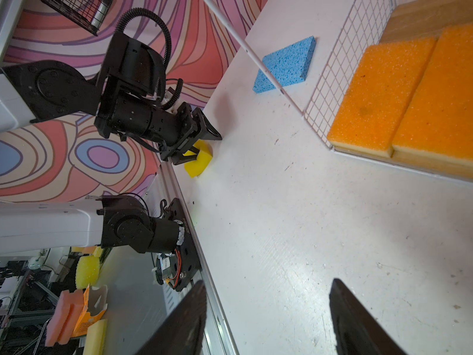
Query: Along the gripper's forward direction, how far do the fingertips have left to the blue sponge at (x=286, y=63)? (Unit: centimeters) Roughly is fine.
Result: 35 cm.
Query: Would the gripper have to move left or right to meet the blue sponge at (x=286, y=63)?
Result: Right.
